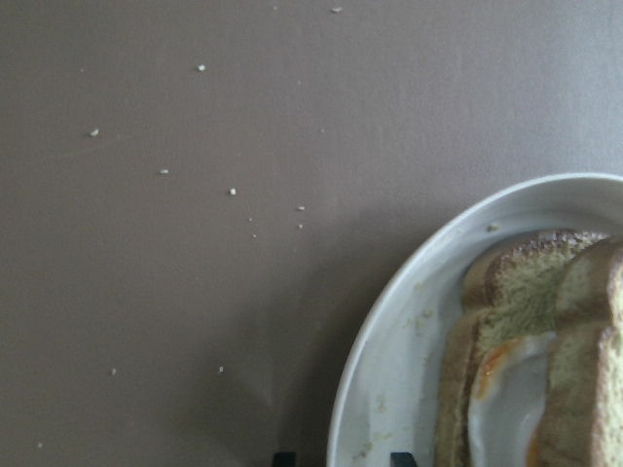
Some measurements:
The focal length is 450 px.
> What's the distance between the surface at (137, 209) and the surface at (169, 276)?
roughly 2.4 cm
> What is the direct line distance between the surface at (204, 408) and the surface at (272, 250)?
roughly 5.7 cm
> What's the range from the camera to the surface at (272, 250)?
roughly 15.8 cm
